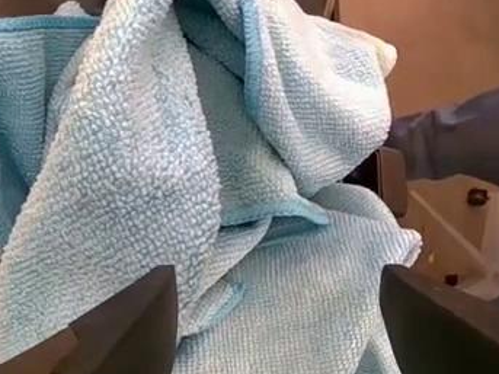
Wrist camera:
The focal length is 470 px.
Query: What is the up/down distance the TCP must travel in the tool frame to align with the blue towel @ (218, 109)? Tell me briefly.
Result: Shift 3 centimetres up to line up.
Query: State whether the blue towel @ (218, 109) appears left or right of the gripper. Tell me briefly.
Result: My answer: left.
Query: How far in front of the tool tip does the blue towel @ (218, 109) sit along the approach axis, ignoring sideways offset? Tell me briefly.
Result: Approx. 7 centimetres.
